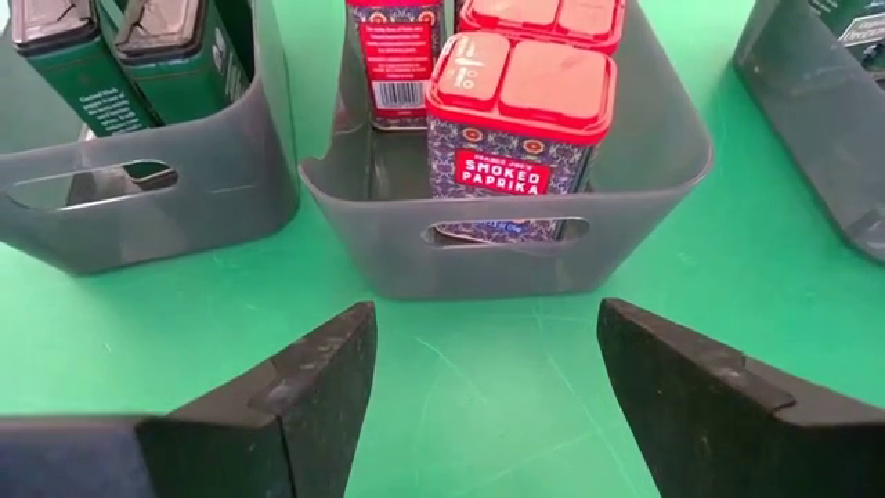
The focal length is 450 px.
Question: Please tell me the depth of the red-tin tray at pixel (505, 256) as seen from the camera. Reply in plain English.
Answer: Depth: 18.6 centimetres.

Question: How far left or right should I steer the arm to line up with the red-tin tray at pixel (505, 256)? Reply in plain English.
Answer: I'd say 1.6 centimetres right.

